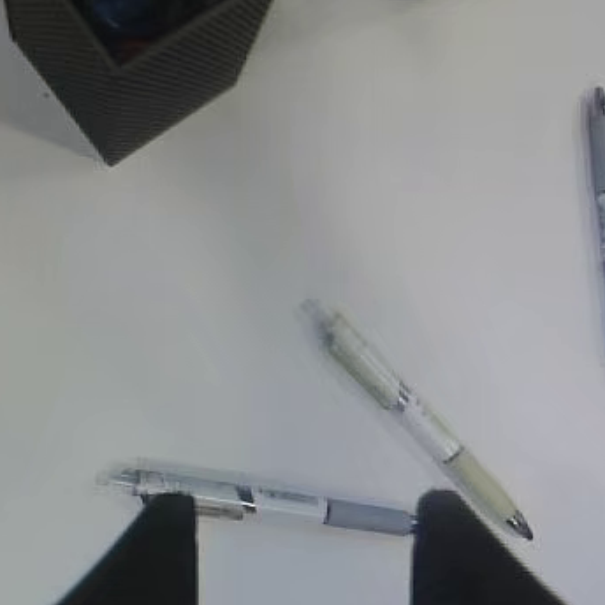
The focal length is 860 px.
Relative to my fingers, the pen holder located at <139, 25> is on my left.
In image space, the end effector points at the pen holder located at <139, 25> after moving up.
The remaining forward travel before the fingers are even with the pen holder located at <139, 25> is 11 inches.
